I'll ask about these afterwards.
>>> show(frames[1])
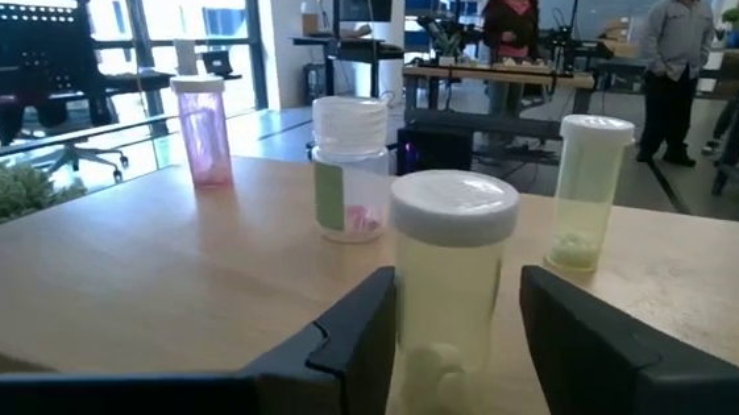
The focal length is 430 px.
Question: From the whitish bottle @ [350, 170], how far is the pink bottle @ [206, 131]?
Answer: Approximately 11.6 centimetres.

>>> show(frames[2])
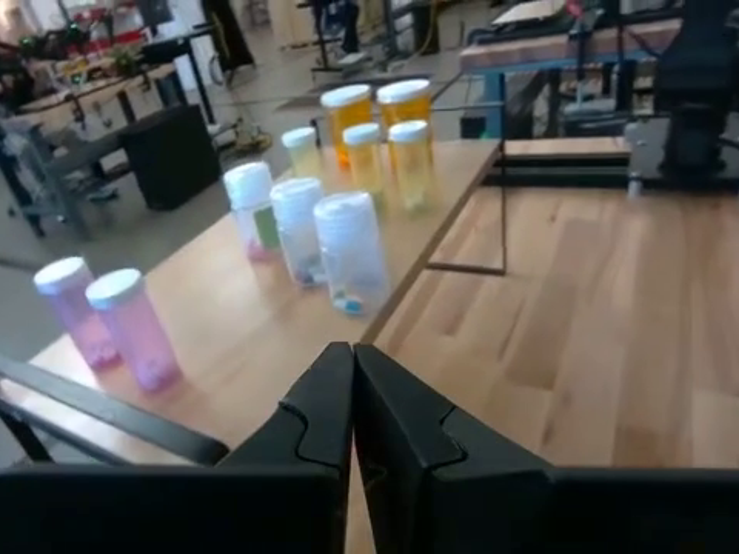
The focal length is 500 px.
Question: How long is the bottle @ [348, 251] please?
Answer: Approximately 6.7 centimetres.

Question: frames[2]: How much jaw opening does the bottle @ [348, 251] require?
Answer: Approximately 3.3 centimetres.

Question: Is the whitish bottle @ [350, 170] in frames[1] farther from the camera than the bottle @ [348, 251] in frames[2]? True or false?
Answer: False.

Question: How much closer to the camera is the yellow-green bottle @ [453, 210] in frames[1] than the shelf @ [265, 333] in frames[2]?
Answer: 20.0 centimetres.

